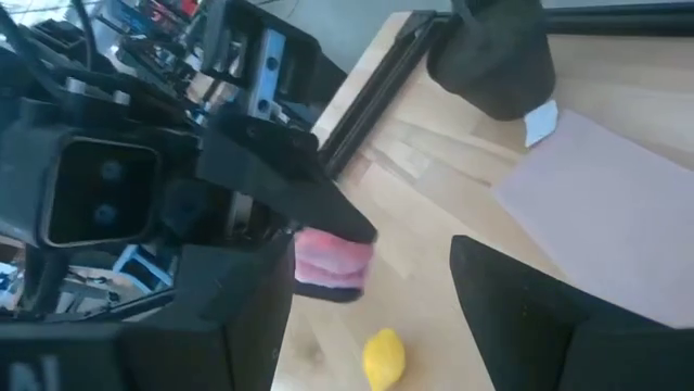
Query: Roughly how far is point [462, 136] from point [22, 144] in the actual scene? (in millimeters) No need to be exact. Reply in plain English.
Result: Just about 414 mm.
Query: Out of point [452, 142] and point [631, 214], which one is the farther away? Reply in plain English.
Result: Point [452, 142] is deeper.
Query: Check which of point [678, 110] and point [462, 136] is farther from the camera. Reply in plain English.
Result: Point [462, 136], it's more distant.
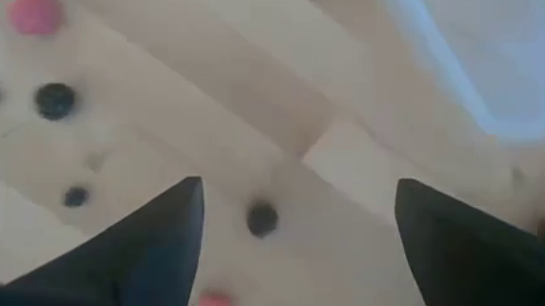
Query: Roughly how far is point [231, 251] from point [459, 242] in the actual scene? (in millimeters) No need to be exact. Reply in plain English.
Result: Just about 246 mm.
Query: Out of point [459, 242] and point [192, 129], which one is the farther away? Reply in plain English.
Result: Point [192, 129] is deeper.
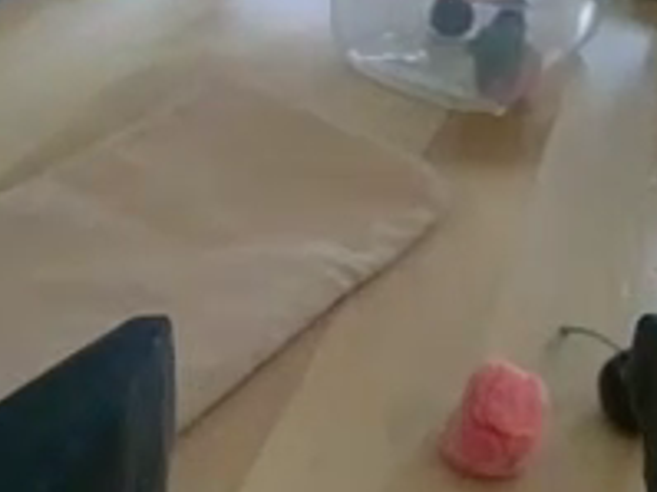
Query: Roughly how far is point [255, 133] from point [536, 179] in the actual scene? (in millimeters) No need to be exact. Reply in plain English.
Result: Just about 123 mm.
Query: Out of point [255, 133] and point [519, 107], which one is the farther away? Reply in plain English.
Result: Point [519, 107] is deeper.
